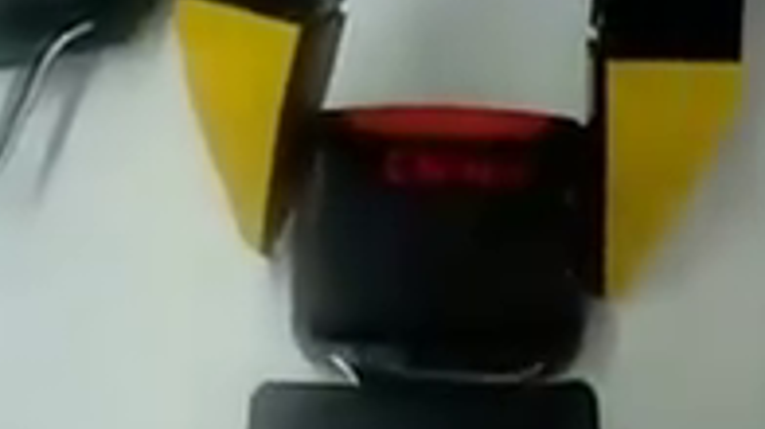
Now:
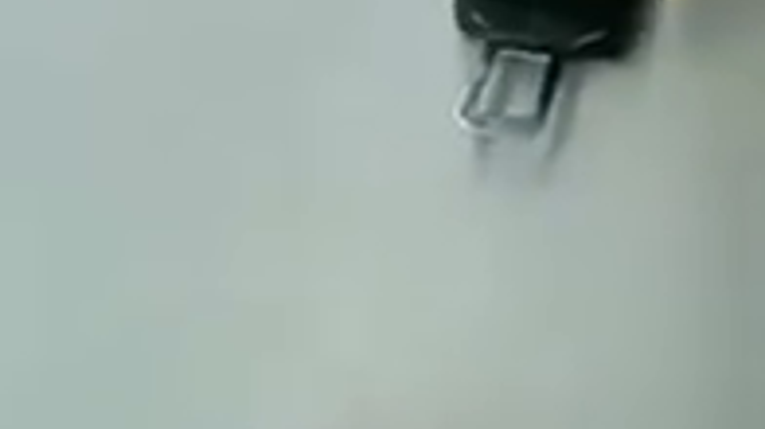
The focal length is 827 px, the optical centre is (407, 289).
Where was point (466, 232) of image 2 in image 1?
out of view
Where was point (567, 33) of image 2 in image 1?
[38, 45]
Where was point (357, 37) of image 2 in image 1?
out of view
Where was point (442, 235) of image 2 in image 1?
out of view
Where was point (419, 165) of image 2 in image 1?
out of view
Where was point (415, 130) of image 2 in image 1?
out of view
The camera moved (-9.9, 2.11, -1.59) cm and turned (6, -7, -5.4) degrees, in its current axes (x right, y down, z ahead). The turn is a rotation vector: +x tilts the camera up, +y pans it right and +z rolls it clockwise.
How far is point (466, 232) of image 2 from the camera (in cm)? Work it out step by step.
Match in image 1: out of view, so can't triangulate
Depth by eye ≈ 18.2 cm
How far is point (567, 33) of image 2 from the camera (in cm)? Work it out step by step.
Match in image 1: (38, 45)
Lens distortion: too large to triangulate
Depth by eye ≈ 20.1 cm
